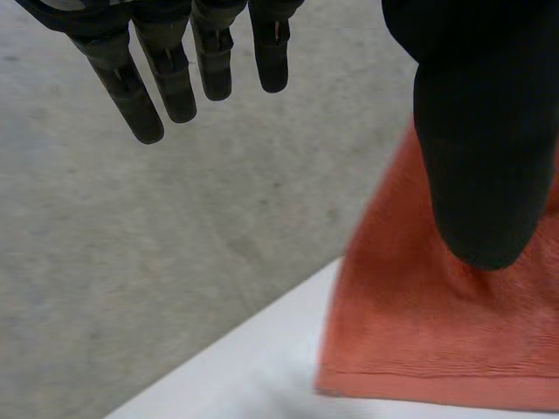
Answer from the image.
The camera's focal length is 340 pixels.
Q1. How much further away from here is the surface at [410, 106] than the surface at [245, 18] (centimetres)?
A1. 13.3

Q2. Camera distance of the surface at [100, 220] (centimetres)?
A2. 48.2

Q3. Please compare the surface at [224, 264] and the surface at [77, 265] and say which is nearer to the camera.
A3. surface at [77, 265]

Q4. What is the distance between the camera and the surface at [184, 244] (centimetres)?
A4. 52.3

